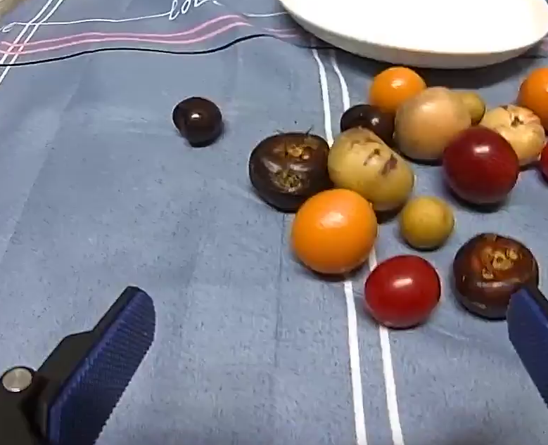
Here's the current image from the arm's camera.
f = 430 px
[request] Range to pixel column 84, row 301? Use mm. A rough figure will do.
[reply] 200 mm
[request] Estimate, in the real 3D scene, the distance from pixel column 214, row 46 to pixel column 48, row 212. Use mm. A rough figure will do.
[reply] 189 mm
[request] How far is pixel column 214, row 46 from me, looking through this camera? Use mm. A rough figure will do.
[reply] 331 mm
